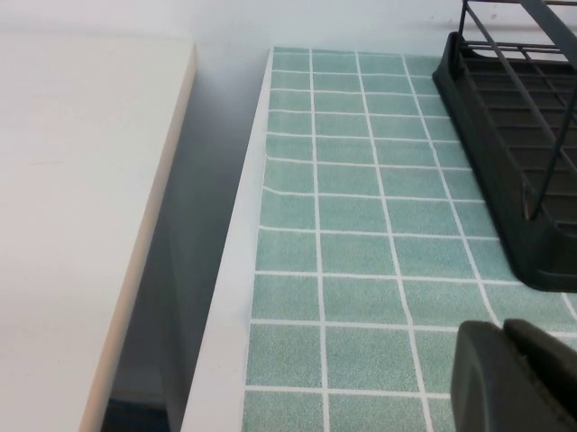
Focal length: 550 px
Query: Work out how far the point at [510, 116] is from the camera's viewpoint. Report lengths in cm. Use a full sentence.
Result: The point at [510, 116] appears at a camera distance of 42.9 centimetres.
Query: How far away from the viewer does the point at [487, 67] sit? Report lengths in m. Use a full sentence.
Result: The point at [487, 67] is at a depth of 0.501 metres.
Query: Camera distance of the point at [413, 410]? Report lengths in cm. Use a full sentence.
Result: The point at [413, 410] is at a depth of 25.8 centimetres.
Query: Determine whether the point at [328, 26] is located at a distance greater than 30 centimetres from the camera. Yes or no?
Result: Yes
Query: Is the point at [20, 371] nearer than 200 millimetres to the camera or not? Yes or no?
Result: No
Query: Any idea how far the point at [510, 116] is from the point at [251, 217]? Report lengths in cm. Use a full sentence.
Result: A string stretched from the point at [510, 116] to the point at [251, 217] would measure 22.2 centimetres.
